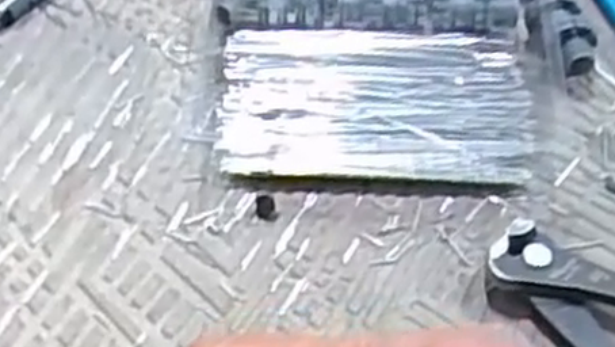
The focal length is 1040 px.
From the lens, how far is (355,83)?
43.8 cm

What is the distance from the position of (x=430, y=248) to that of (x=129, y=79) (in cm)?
15.3

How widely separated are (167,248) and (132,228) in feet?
0.06

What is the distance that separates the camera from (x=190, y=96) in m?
0.44

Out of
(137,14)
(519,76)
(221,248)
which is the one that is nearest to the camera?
(221,248)

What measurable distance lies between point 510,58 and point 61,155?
18.9 centimetres

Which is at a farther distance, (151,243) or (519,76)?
(519,76)

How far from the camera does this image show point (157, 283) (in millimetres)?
377

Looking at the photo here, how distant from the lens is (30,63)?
1.499ft

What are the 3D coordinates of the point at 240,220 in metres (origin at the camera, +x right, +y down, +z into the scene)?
(-0.025, 0.018, 0.395)

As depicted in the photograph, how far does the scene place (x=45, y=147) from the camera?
0.42m

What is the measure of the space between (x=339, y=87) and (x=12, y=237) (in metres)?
0.14

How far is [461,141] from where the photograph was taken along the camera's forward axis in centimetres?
41.2

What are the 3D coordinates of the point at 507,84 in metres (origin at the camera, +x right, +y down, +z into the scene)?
(0.082, -0.036, 0.429)

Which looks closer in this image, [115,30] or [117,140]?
[117,140]

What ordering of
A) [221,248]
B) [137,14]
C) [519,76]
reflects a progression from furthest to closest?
1. [137,14]
2. [519,76]
3. [221,248]

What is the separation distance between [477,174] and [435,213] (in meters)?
0.02

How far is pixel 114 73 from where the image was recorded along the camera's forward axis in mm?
451

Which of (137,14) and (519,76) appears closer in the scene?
(519,76)

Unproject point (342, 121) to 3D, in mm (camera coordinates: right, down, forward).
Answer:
(14, -21, 424)

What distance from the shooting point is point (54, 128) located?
1.410 ft

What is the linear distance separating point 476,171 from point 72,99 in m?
0.17

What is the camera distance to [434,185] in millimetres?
402
